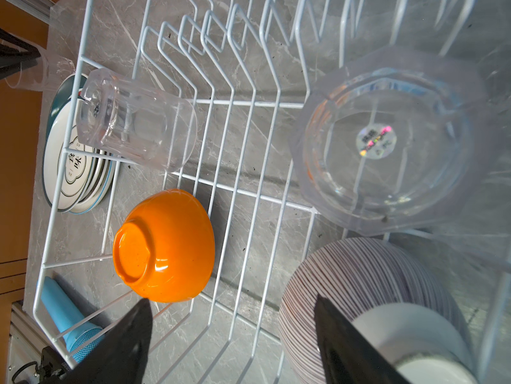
(1) Relative to the plate near x=79, y=164, is the gripper on the right or the left in this photo?
Options: left | right
Solution: right
(2) does moving the orange bowl near x=164, y=239 to the plate near x=79, y=164 mean bringing it closer to the camera or farther from the camera?
Options: farther | closer
Solution: farther
(3) Relative to the plate near x=79, y=164, tell me if the orange bowl near x=164, y=239 is right or left in the image.
Options: right | left
Solution: right
